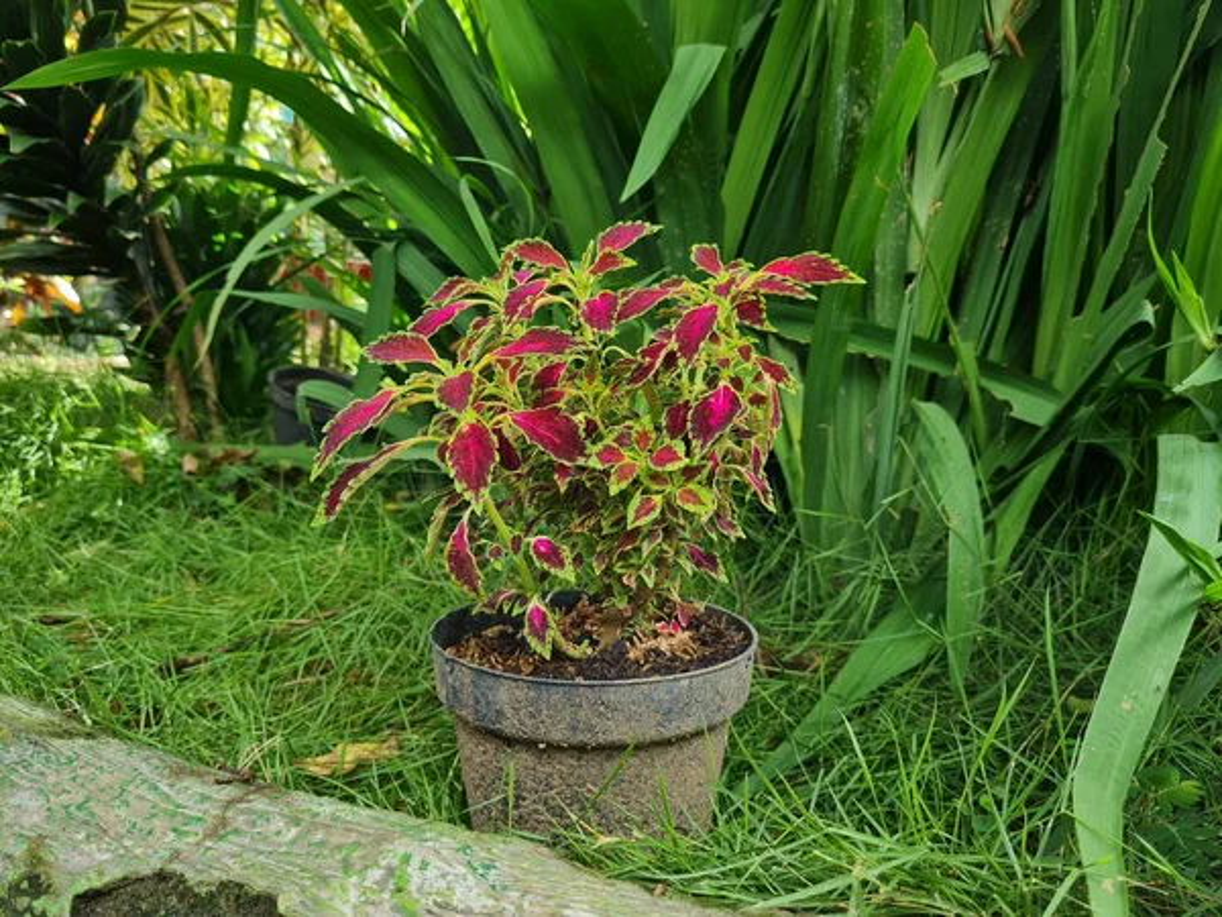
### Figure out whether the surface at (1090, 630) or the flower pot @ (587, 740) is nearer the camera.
The flower pot @ (587, 740) sits closer.

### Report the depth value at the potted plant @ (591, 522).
Close to 1.19 m.

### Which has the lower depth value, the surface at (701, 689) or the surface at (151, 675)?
Going with the surface at (701, 689).

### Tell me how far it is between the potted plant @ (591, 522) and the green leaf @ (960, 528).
~0.26 m

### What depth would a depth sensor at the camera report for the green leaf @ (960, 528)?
About 1.31 m.

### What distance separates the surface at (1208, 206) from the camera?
Close to 1.28 m.

